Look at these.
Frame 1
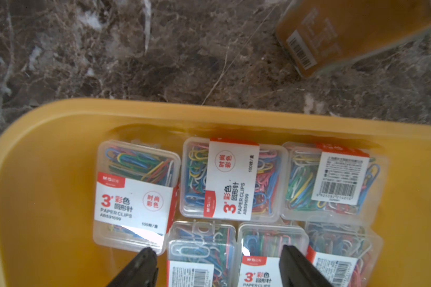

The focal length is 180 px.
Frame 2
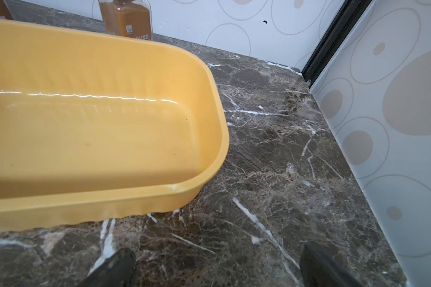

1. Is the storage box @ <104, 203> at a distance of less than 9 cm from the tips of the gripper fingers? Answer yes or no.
yes
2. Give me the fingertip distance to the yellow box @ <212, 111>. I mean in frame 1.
7.2 cm
